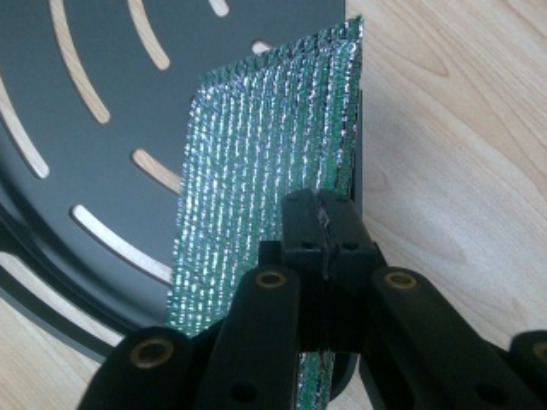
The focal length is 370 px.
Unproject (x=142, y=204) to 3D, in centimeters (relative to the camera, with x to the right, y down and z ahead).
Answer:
(-6.3, 0.0, 18.1)

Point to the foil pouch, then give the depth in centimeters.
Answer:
(265,161), 14.3 centimeters

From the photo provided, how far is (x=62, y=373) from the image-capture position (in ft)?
0.58

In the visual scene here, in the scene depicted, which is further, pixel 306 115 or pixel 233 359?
pixel 306 115

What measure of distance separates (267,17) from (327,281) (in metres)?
0.15

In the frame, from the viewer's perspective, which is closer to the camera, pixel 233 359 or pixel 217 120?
pixel 233 359

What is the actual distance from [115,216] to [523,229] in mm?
197

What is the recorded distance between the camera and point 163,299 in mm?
177

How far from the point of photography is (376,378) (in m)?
0.07

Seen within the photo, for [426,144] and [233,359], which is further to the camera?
[426,144]

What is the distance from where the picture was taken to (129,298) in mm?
177

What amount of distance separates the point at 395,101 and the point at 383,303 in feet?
0.46

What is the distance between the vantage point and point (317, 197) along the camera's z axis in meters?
0.11

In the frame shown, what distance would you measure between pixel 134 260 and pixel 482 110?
0.18m

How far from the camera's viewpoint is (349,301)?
79 millimetres

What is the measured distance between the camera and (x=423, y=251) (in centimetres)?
17.7

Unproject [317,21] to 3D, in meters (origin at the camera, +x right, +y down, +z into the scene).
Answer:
(0.022, -0.092, 0.185)

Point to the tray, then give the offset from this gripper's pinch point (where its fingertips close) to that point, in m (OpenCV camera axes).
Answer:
(17,69), offset (-0.139, -0.075, 0.076)

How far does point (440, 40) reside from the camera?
0.604 ft
